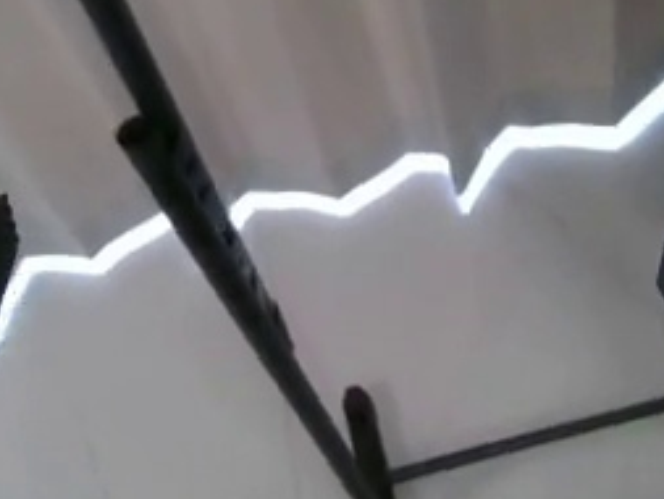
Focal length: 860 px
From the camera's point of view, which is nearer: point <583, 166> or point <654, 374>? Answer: point <654, 374>
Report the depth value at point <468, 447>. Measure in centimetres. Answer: 110.4 centimetres
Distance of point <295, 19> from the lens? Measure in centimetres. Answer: 108.1 centimetres
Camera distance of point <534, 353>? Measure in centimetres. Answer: 115.8 centimetres
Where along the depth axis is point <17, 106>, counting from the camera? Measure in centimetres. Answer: 110.8 centimetres
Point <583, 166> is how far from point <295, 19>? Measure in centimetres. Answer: 50.3 centimetres
